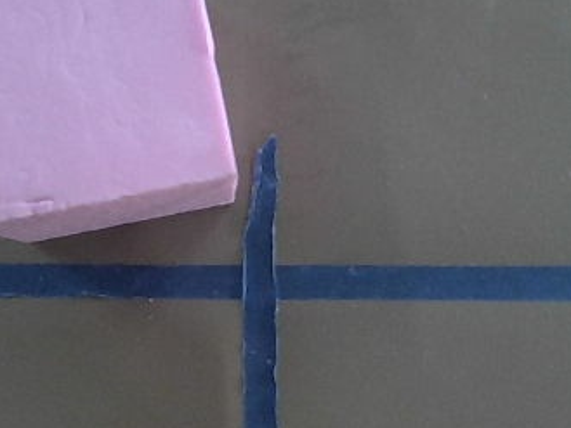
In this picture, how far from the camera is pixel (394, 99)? 23.1 centimetres
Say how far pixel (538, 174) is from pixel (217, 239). 8.9 centimetres
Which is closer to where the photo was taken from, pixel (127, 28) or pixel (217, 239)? pixel (127, 28)
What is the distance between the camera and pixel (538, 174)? 23.2 centimetres
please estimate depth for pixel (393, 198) 22.8 centimetres
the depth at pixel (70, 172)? 16.3 centimetres
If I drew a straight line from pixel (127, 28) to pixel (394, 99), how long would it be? 9.0 centimetres
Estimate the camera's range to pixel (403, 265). 22.7 centimetres
